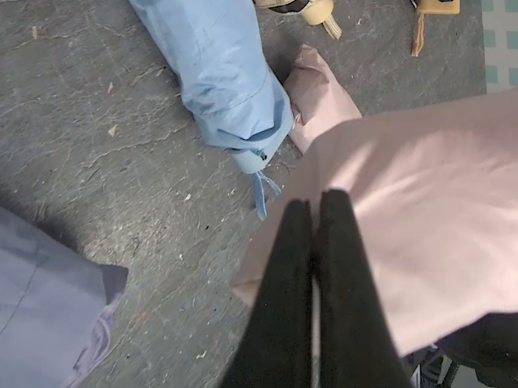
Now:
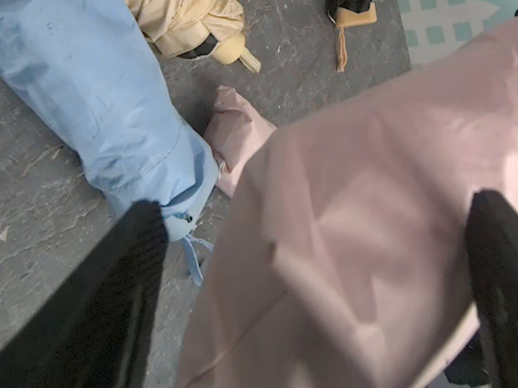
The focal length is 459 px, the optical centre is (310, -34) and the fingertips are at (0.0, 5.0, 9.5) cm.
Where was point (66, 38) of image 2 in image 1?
out of view
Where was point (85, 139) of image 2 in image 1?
[187, 65]
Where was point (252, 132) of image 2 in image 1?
[327, 93]
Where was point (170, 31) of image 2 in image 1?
out of view
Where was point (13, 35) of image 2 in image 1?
out of view
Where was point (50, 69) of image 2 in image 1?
out of view
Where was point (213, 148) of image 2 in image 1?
[291, 100]
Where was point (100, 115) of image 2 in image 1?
[203, 47]
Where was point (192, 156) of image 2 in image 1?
[273, 102]
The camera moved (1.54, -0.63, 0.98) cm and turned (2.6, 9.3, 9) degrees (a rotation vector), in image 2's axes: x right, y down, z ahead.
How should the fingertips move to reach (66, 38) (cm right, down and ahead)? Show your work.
In image 1: out of view, so can't triangulate
Depth ≈ 23.6 cm
Right of the camera ≈ -12.5 cm
Down from the camera ≈ 3.5 cm
From the fingertips = (right, down, depth) − fingertips = (-12.5, 3.5, 23.6) − (0.0, 5.0, 9.5) = (-12.5, -1.5, 14.1) cm
Between the fingers? no
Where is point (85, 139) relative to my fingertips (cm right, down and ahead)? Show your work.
In image 1: (187, 65)
Lens distortion: small
Without the rotation = (187, 65) rotated by (-2.6, -9.3, -9) degrees = (121, 119)
Disparity in x = 121 − 85 = 36 px
Pixels from centre = 121 − 310 = -189 px
Depth = (focal length × move right − pixels from centre × move ahead) / disparity = (459 × 1.54 − (-189) × 0.98) / 36 = (706.86 − (-185.22)) / 36 = 892.08 / 36 = 24.8 cm
Right of the camera ≈ -12.1 cm
Down from the camera ≈ 8.8 cm
From the fingertips = (right, down, depth) − fingertips = (-12.1, 8.8, 24.8) − (0.0, 5.0, 9.5) = (-12.1, 3.8, 15.3) cm
Between the fingers? no
